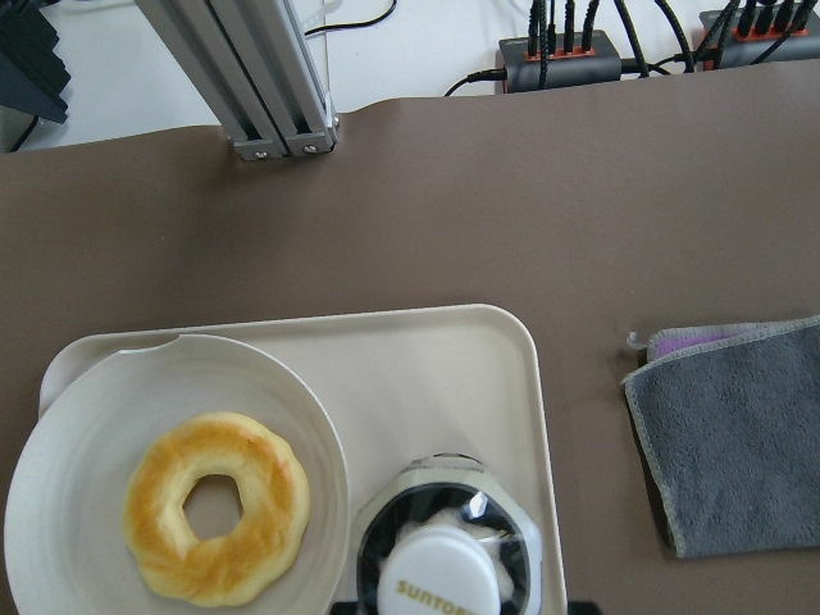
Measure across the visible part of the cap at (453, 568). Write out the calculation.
True size ~ 3.4 cm
Edge pixels: (382, 568), (495, 568)
Size in the image = 495 - 382 = 113 px
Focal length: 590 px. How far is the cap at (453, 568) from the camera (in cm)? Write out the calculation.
Depth = focal length * true size / size in the image = 590 * 3.4 / 113 = 17.8 cm
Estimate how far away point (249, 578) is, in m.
0.32
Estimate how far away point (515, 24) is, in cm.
53.2
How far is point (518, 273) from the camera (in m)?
0.38
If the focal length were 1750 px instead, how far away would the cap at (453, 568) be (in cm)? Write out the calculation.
Depth = focal length * true size / size in the image = 1750 * 3.4 / 113 = 52.7 cm
